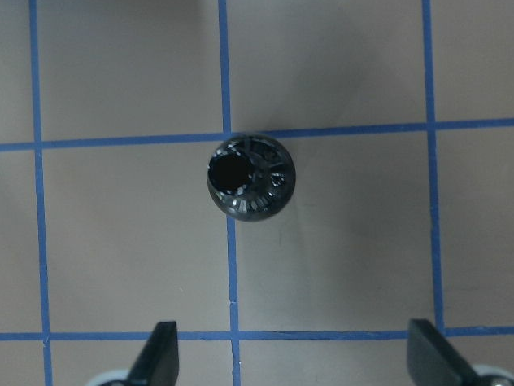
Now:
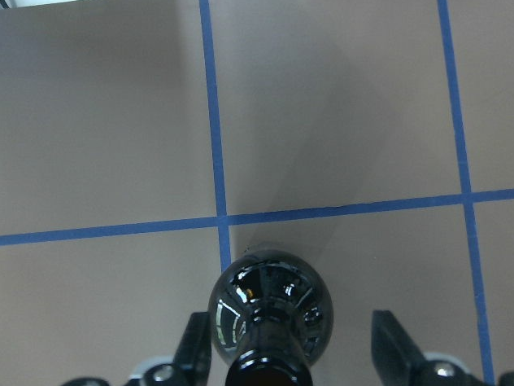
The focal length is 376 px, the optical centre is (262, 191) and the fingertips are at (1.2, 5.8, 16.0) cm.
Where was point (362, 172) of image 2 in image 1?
[344, 101]
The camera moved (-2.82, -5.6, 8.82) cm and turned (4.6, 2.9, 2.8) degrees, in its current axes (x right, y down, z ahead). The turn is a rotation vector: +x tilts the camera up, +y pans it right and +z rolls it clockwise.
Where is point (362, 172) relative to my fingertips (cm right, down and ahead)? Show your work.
In image 1: (344, 101)
Lens distortion: small
With the camera's turn undone = (344, 101) rotated by (-4.6, -2.9, -2.8) degrees = (319, 130)
Shift in x = 319 − 362 = -43 px
Pixels from centre = 319 − 262 = 57 px
Depth = (focal length × move right − pixels from centre × move ahead) ÷ shift = (376 × (-2.82) − 57 × 8.82) ÷ (-43) = (-1060.32 − 502.74) ÷ (-43) = -1563.06 ÷ (-43) = 36.4 cm
Right of the camera = (x − centre x) × depth ÷ focal length = (362 − 262) × 36.4 ÷ 376 = 9.7 cm
Down from the camera = (y − centre y) × depth ÷ focal length = (172 − 191) × 36.4 ÷ 376 = -1.8 cm
From the fingertips = (right, down, depth) − fingertips = (9.7, -1.8, 36.4) − (1.2, 5.8, 16.0) = (8.5, -7.6, 20.4) cm
Between the fingers? no
